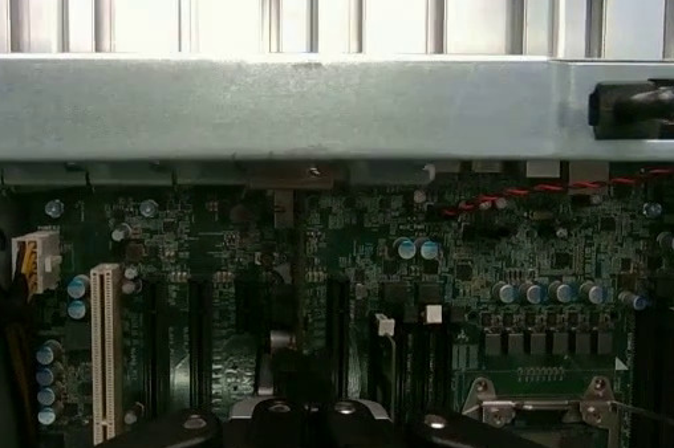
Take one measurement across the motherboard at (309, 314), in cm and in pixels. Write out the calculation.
True size: about 27.4 cm
Endpoints: (36, 311), (636, 318)
Size in the image = sqrt((636 - 36)^2 + (318 - 311)^2) = 600 px
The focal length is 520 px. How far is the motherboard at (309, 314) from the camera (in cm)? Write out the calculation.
Distance = focal length * true size / size in the image = 520 * 27.4 / 600 = 23.7 cm
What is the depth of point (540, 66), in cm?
8.3
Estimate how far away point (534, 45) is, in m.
0.252
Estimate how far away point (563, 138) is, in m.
0.084
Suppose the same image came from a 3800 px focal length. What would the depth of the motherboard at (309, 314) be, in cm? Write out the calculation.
Distance = focal length * true size / size in the image = 3800 * 27.4 / 600 = 173.5 cm
